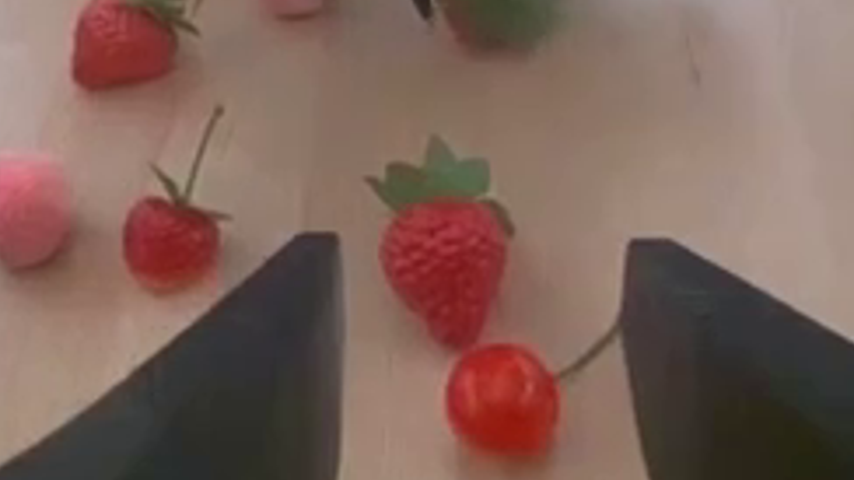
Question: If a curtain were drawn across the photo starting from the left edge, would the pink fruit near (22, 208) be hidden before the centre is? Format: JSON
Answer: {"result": "yes"}

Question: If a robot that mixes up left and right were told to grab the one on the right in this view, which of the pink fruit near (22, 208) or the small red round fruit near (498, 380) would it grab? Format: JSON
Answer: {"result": "the pink fruit"}

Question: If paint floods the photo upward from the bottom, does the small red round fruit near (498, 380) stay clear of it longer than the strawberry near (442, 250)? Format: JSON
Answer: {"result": "no"}

